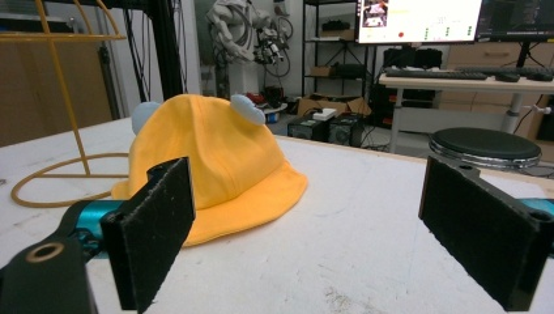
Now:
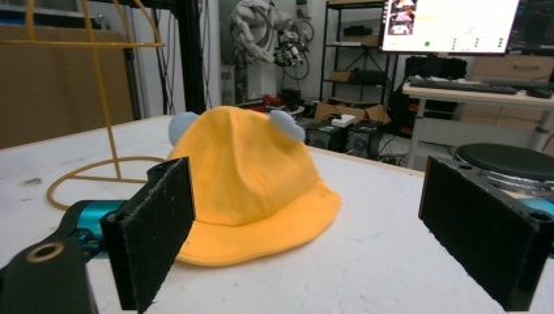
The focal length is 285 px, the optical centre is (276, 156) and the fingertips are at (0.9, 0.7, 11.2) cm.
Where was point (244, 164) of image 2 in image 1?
[207, 148]
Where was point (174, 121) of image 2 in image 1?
[137, 110]
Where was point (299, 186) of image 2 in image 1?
[264, 168]
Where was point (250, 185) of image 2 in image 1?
[213, 169]
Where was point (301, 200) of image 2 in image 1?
[266, 182]
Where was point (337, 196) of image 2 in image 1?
[304, 177]
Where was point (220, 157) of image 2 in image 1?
[183, 144]
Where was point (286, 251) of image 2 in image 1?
[250, 230]
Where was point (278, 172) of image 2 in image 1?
[242, 155]
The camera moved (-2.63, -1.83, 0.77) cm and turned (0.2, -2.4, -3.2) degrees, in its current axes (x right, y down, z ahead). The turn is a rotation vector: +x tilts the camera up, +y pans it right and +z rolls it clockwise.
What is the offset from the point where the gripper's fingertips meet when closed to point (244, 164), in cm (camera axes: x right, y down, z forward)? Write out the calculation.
In image 1: (207, 148)
Lens distortion: small
Corrected for the turn = (207, 148) rotated by (-0.2, 2.4, 3.2) degrees = (220, 146)
Parallax in x = 220 − 244 = -24 px
Pixels from centre = 220 − 276 = -56 px
Depth = (focal length × move right − pixels from centre × move ahead) ÷ parallax = (285 × (-2.63) − (-56) × 0.77) ÷ (-24) = (-749.55 − (-43.12)) ÷ (-24) = -706.43 ÷ (-24) = 29.4 cm
Right of the camera = (x − centre x) × depth ÷ focal length = (244 − 276) × 29.4 ÷ 285 = -3.3 cm
Down from the camera = (y − centre y) × depth ÷ focal length = (164 − 156) × 29.4 ÷ 285 = 0.8 cm
From the fingertips = (right, down, depth) − fingertips = (-3.3, 0.8, 29.4) − (0.9, 0.7, 11.2) = (-4.2, 0.1, 18.2) cm
Between the fingers? no
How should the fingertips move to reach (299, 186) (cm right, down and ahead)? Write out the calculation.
In image 1: (264, 168)
Lens distortion: small
Corrected for the turn = (264, 168) rotated by (-0.2, 2.4, 3.2) degrees = (275, 169)
Parallax in x = 275 − 299 = -24 px
Pixels from centre = 275 − 276 = -1 px
Depth = (focal length × move right − pixels from centre × move ahead) ÷ parallax = (285 × (-2.63) − (-1) × 0.77) ÷ (-24) = (-749.55 − (-0.77)) ÷ (-24) = -748.78 ÷ (-24) = 31.2 cm
Right of the camera = (x − centre x) × depth ÷ focal length = (299 − 276) × 31.2 ÷ 285 = 2.5 cm
Down from the camera = (y − centre y) × depth ÷ focal length = (186 − 156) × 31.2 ÷ 285 = 3.3 cm
From the fingertips = (right, down, depth) − fingertips = (2.5, 3.3, 31.2) − (0.9, 0.7, 11.2) = (1.6, 2.6, 20.0) cm
Between the fingers? no
